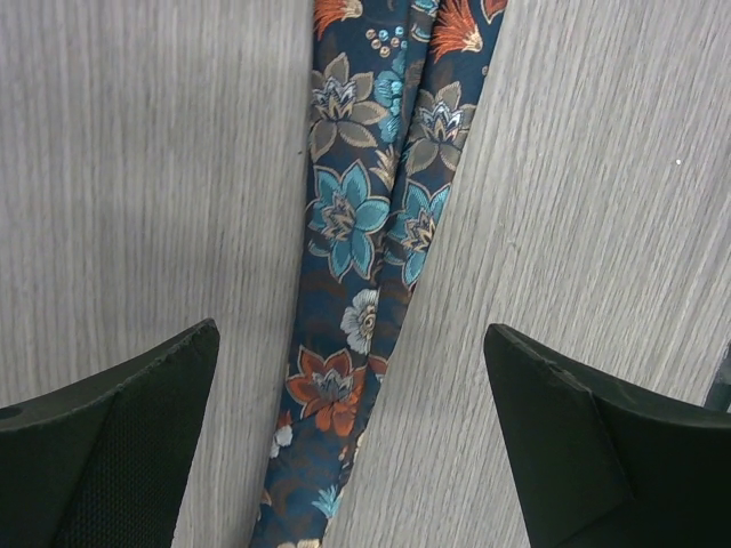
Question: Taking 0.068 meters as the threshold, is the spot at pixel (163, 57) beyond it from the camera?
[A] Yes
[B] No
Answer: A

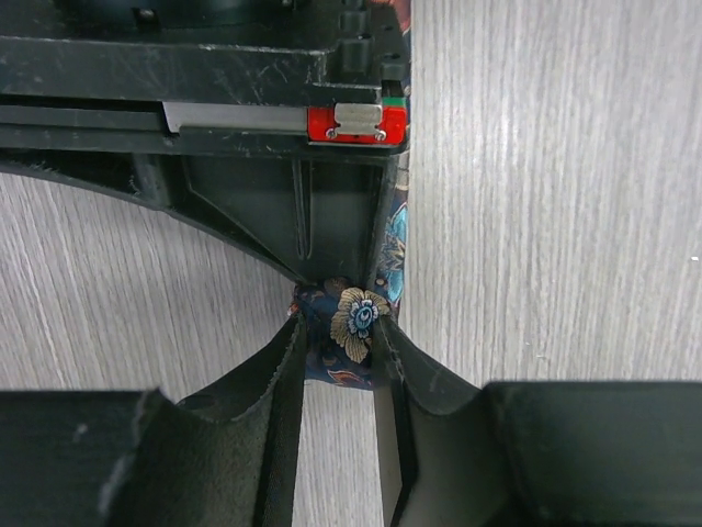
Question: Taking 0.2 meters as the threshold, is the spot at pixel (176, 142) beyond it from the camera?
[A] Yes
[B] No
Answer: B

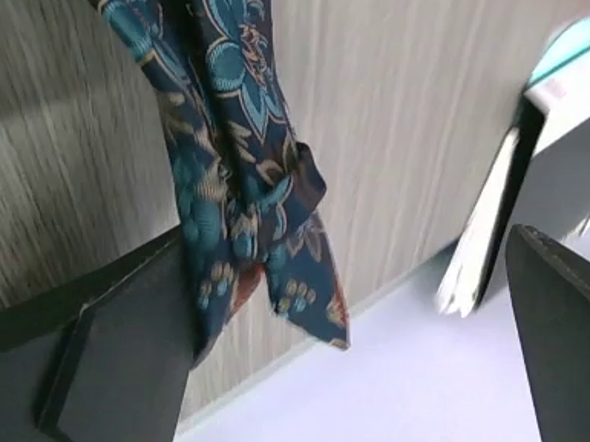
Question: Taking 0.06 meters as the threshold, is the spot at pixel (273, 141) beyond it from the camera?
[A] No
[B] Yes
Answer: B

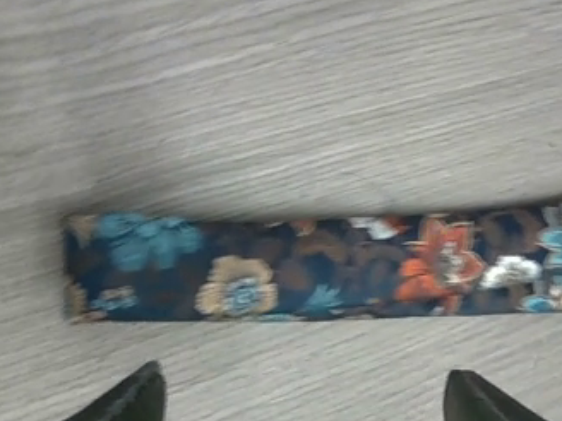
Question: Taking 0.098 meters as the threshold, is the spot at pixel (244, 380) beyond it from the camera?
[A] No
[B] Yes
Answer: B

